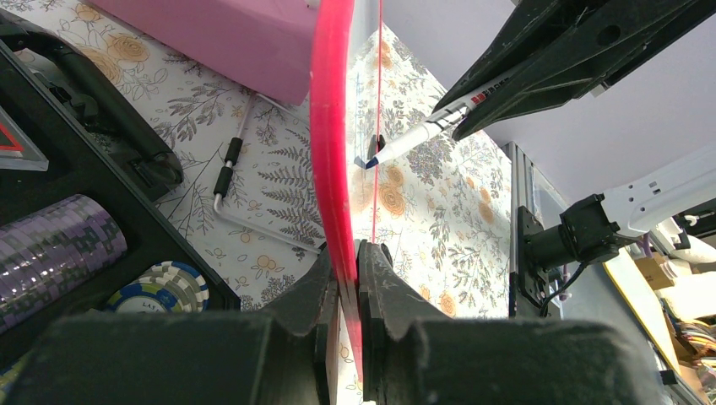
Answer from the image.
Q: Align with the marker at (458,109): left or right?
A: It's right for the marker at (458,109).
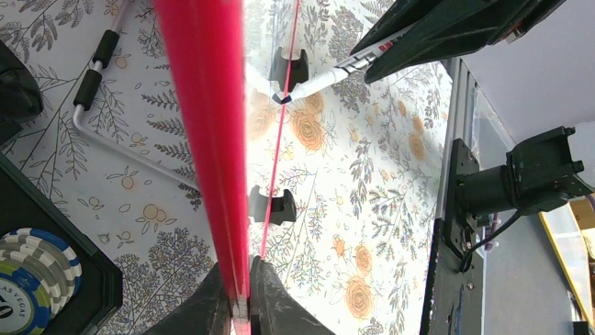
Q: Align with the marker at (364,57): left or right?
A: It's right for the marker at (364,57).
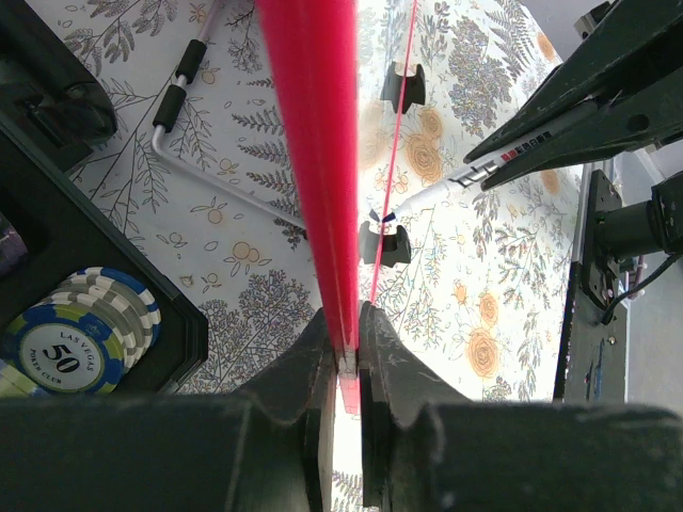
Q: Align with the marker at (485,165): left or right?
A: It's right for the marker at (485,165).
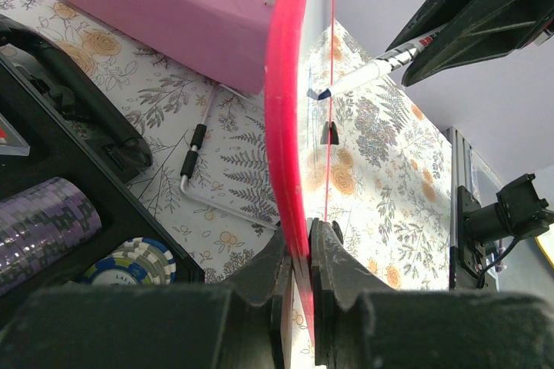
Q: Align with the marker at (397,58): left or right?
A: It's right for the marker at (397,58).
